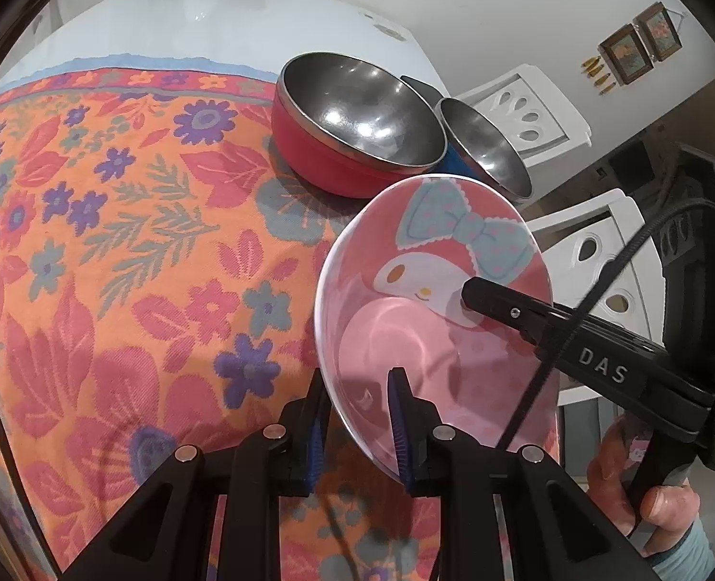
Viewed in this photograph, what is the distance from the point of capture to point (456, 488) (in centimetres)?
5.3

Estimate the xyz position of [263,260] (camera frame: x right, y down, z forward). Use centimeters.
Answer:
(-5.2, -1.7, 15.6)

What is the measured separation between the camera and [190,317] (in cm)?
12.7

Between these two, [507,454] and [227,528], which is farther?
[507,454]

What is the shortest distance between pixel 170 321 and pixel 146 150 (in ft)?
0.396

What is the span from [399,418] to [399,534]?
110 mm

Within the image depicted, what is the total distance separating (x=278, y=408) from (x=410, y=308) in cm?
9.5

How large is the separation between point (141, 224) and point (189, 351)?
0.078m

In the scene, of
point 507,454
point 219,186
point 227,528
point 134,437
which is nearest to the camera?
point 227,528

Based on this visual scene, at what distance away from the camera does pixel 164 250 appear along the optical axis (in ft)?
0.428

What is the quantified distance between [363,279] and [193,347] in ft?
0.298

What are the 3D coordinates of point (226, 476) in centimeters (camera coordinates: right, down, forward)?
(-3.5, 4.9, 6.1)

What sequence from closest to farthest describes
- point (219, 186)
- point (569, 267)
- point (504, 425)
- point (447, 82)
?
1. point (504, 425)
2. point (219, 186)
3. point (569, 267)
4. point (447, 82)

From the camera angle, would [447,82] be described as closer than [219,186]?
No

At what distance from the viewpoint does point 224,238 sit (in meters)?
0.149

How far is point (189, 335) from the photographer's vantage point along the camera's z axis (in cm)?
12.4

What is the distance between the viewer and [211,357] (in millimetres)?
125

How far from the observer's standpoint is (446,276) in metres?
0.164

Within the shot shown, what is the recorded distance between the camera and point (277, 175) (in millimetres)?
181

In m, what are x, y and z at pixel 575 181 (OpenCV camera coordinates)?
(2.712, -1.391, 2.747)

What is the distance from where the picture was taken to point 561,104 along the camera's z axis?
0.445 metres

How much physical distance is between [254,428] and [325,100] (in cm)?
21.3
